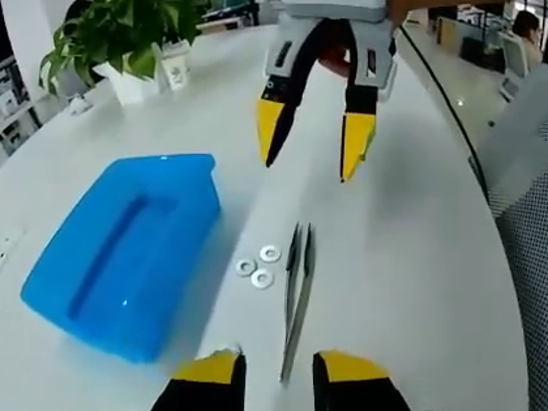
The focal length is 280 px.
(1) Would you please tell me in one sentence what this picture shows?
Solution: A white table holds a blue plastic container, three metal washers and a pair of tweezers, with yellow-tipped gripper fingers at the top and bottom and a potted plant in an office behind.
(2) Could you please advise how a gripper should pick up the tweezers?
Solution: Please grasp them gently across both arms, taking care not to bend the fine tips.
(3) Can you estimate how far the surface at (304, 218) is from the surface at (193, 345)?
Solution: 5.2 inches.
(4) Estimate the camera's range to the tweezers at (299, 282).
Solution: 7.3 inches.
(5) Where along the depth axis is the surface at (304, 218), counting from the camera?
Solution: 9.0 inches.
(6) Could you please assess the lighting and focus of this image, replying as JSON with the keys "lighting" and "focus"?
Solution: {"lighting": "bright indoor lighting", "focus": "somewhat soft"}
